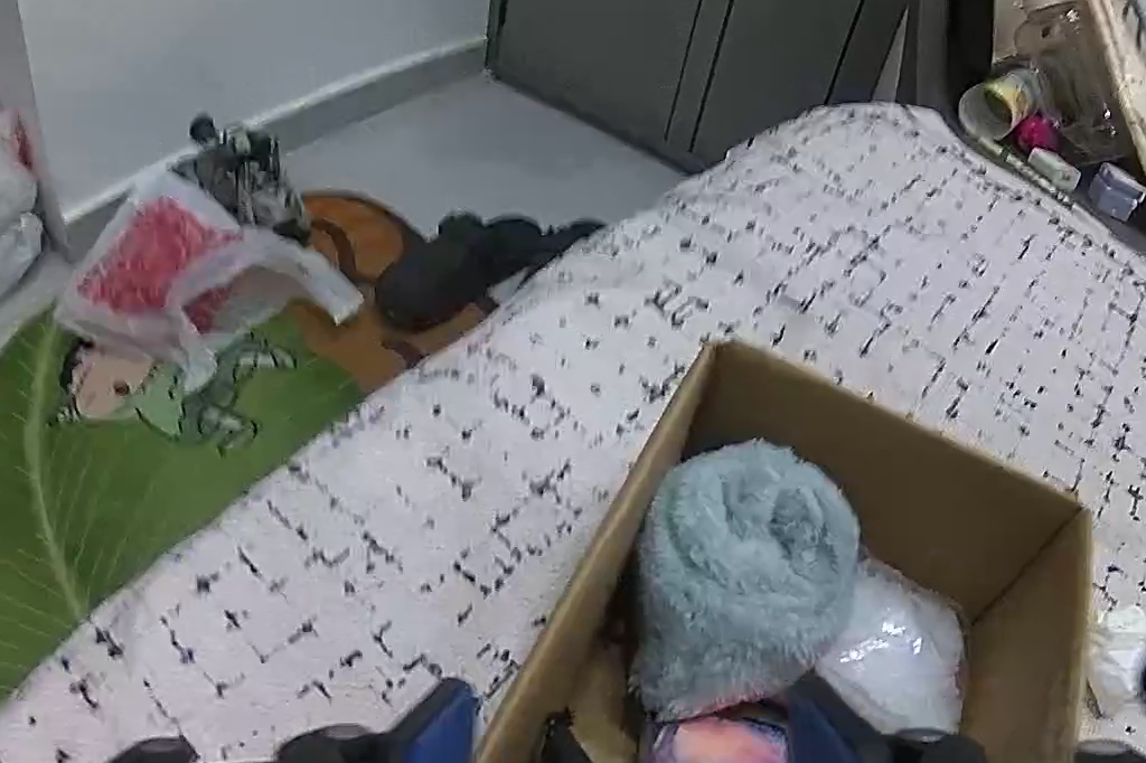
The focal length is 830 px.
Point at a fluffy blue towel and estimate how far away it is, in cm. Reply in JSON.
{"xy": [747, 545], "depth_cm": 26.3}
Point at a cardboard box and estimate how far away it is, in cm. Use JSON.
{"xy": [958, 520], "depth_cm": 29.6}
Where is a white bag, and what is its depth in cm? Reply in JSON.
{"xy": [175, 278], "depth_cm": 87.3}
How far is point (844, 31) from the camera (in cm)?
109.6
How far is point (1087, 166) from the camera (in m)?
0.741
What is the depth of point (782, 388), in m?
0.293
